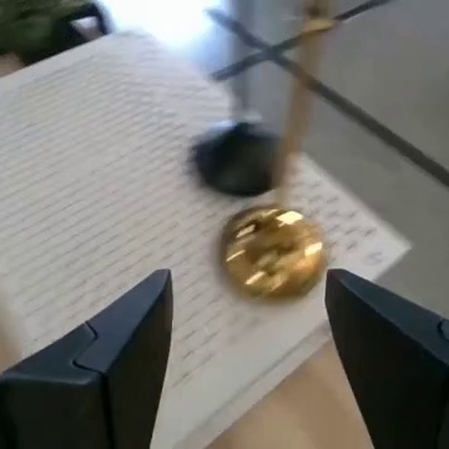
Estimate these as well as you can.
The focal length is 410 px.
Measured left/right from the fingertips, the gold holder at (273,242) sits 2cm right.
For the fingertips to be even with the gold holder, the arm must advance 13cm.
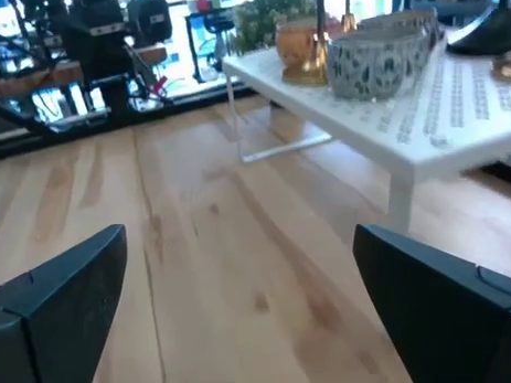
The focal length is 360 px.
Measured left/right from the fingertips, the patterned cup at (378,57) sits 9cm right.
For the fingertips to be even with the patterned cup at (378,57), the arm must advance 13cm.
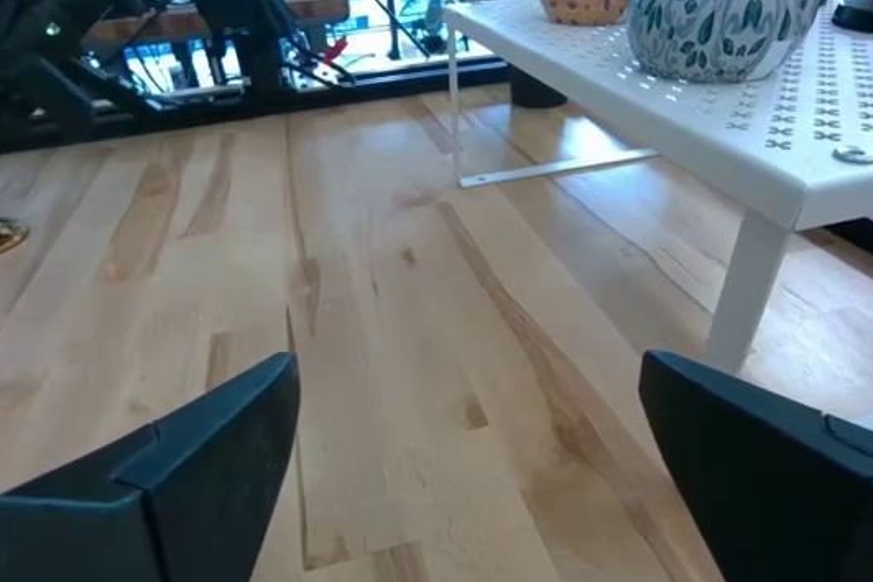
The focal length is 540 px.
Measured left/right from the fingertips, the patterned vase at (704,38) sits 8cm right.
For the fingertips to be even with the patterned vase at (704,38), the arm must advance 10cm.
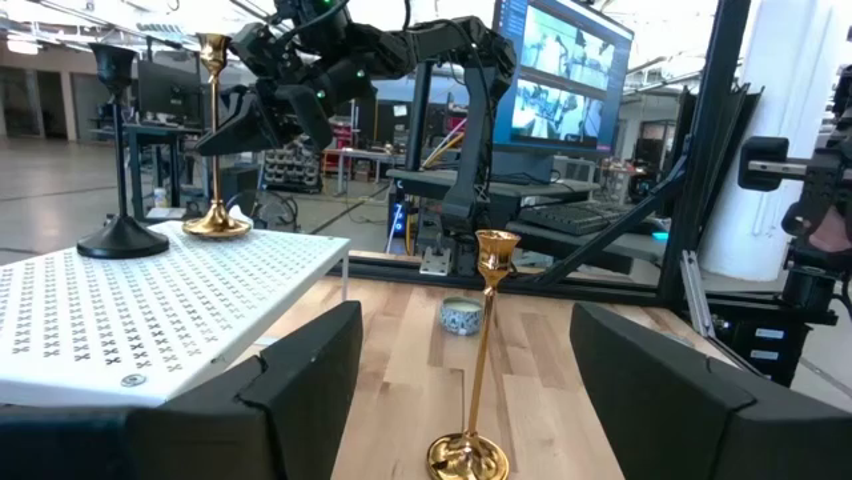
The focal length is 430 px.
For the fingertips to be even with the gold holder at (466,458), the arm must advance 18cm.
